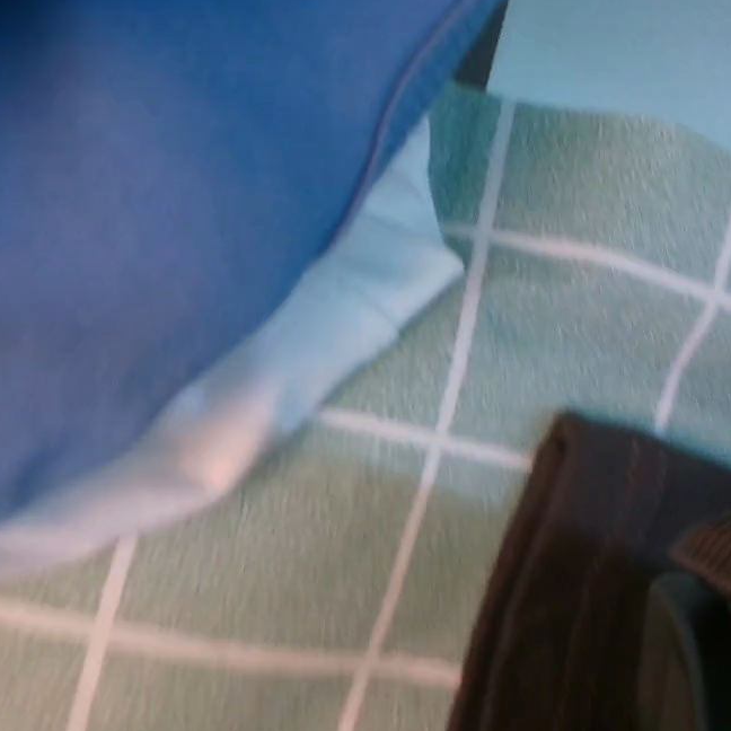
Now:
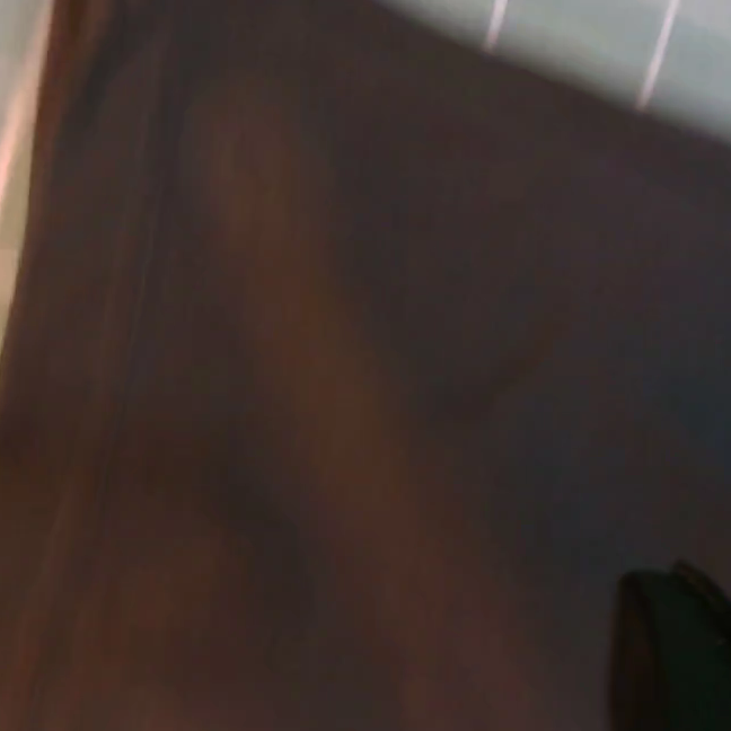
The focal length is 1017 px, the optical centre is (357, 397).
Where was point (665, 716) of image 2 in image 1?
on the gripper
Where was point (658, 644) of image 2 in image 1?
on the gripper
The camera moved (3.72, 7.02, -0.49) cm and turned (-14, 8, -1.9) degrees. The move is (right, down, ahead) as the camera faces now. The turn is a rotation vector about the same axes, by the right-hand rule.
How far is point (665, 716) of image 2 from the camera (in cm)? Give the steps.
Same point in image 1: it moves with the camera, so can't triangulate
Estimated depth ≈ 8.4 cm
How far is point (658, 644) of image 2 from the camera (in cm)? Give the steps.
Same point in image 1: it moves with the camera, so can't triangulate
Estimated depth ≈ 9.5 cm
